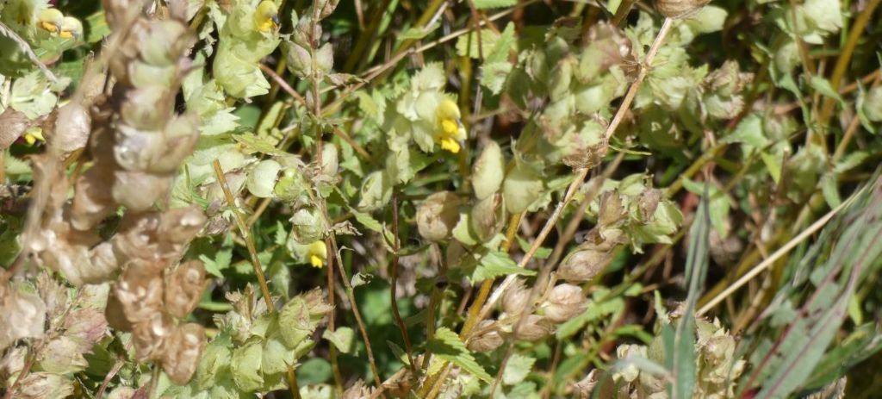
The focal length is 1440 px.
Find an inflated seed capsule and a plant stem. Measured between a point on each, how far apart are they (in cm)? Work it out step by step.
Inflated seed capsule: at (488, 171), depth ≈ 36.4 cm
Plant stem: at (246, 237), depth ≈ 40.6 cm
Offset in the image plane ≈ 6.9 cm
Depth offset = 40.6 − 36.4 = 4.2 cm
Total distance = √(offset in the image plane² + depth offset²) = √(6.9² + 4.2²) = 8.1 cm
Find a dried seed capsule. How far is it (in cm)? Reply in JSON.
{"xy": [183, 352], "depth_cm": 32.4}
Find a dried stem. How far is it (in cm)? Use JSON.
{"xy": [394, 286], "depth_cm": 41.0}
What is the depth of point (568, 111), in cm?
34.6
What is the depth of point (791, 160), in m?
0.534
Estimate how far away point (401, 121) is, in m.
0.448
